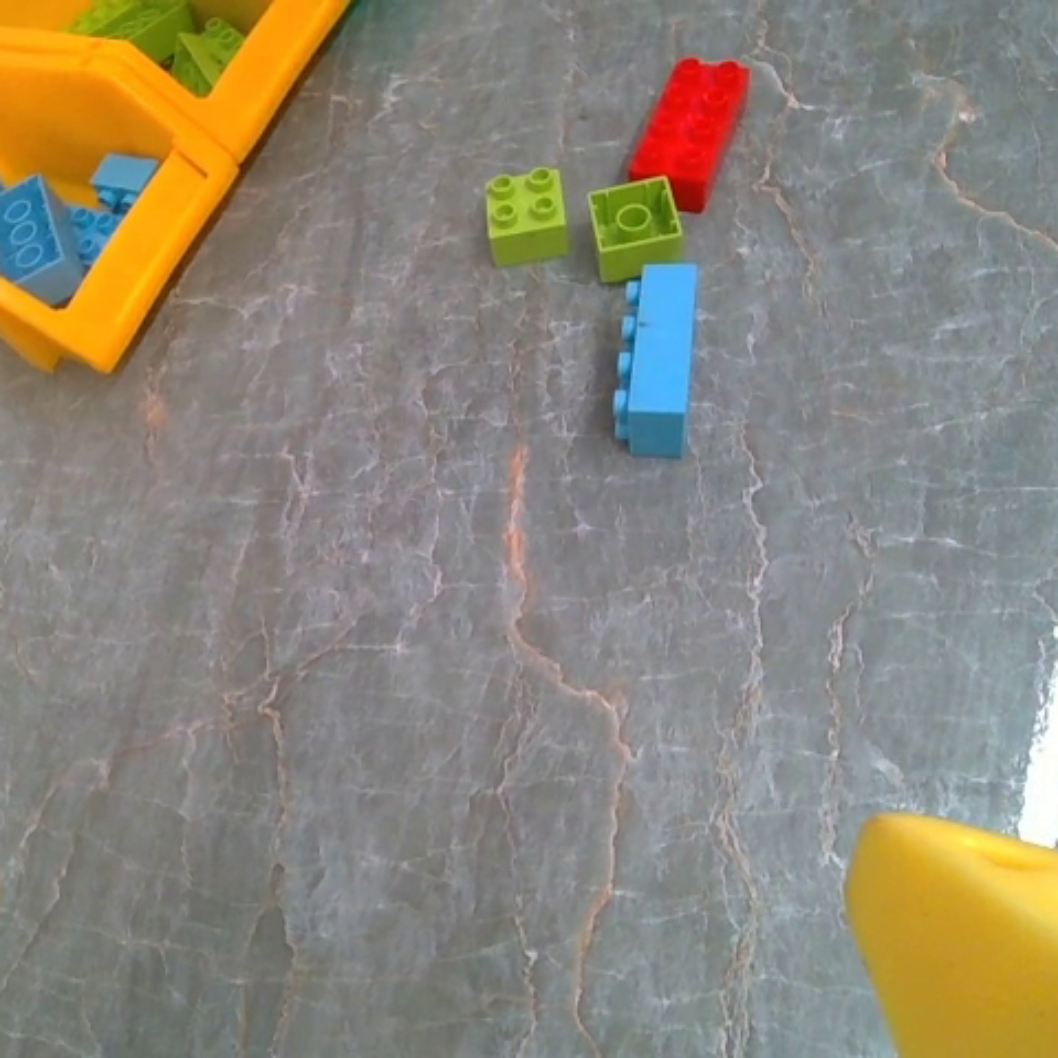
(1) Going by the picture, should the red lego at 693,122 be shifted right or left to make it more off-centre?
Solution: Right
(2) If the photo were mistakenly rotated 180 degrees and then flipped left-to-right, which side of centre would the red lego at 693,122 be on, left or right?
Solution: Right
